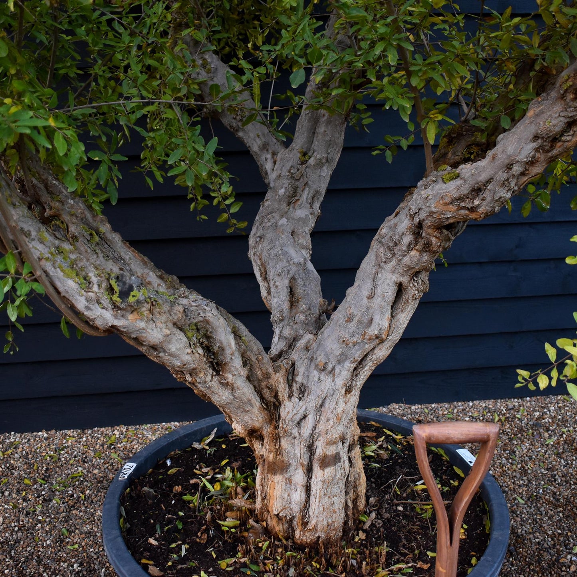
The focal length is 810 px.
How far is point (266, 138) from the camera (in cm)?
147.1
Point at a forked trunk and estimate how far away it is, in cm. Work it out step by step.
Position in the image: (312, 472)
Opposite edges: (304, 545), (322, 401)
Size in pixels = sqrt((322 - 304)**2 + (545 - 401)**2) = 145 px
Real size ~ 23.7 cm
Distance from the camera = focal length * real size / size in pixels = 810 * 23.7 / 145 = 132.4 cm
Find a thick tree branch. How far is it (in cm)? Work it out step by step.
Position in the image: (297, 219)
Opposite edges: (276, 357), (334, 14)
Size in pixels = sqrt((334 - 276)**2 + (357 - 14)**2) = 348 px
Real size ~ 61.1 cm
Distance from the camera = focal length * real size / size in pixels = 810 * 61.1 / 348 = 142.2 cm
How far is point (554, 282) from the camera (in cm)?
202.9
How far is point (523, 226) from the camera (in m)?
1.978
